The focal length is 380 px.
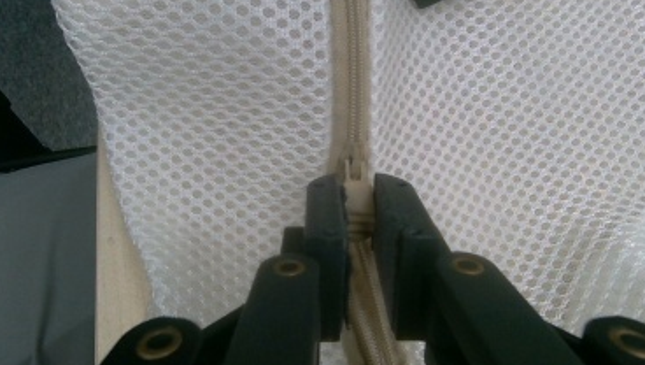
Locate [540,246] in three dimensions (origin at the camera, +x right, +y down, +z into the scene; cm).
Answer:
(7.3, 2.1, 12.8)

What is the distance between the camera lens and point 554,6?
14.2 cm

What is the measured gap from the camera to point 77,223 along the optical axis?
0.186 m

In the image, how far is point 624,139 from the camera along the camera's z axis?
13.7 centimetres

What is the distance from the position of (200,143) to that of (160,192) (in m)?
0.017

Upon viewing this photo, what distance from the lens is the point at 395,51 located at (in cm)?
12.0

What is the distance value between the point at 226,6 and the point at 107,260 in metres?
0.089

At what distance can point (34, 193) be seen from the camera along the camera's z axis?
19.3 centimetres

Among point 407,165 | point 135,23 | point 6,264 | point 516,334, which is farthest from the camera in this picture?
point 6,264

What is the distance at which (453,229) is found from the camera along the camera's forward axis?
117 millimetres

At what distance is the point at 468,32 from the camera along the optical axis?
0.138 m

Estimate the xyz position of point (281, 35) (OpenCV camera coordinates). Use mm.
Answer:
(-10, -37, 96)

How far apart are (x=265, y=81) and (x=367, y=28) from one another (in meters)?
0.030

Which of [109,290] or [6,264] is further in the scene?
[6,264]

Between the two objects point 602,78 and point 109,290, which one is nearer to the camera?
point 109,290

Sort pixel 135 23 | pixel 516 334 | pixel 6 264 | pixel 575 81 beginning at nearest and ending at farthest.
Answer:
pixel 516 334, pixel 135 23, pixel 575 81, pixel 6 264

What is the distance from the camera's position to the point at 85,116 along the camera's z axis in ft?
2.778

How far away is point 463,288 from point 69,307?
18.8cm

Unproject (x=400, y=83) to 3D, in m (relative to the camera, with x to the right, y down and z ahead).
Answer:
(0.026, -0.033, 0.129)

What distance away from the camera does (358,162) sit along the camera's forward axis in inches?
4.02

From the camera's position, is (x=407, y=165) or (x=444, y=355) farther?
(x=407, y=165)

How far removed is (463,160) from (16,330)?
208 millimetres

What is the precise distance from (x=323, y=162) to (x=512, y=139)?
0.075 metres
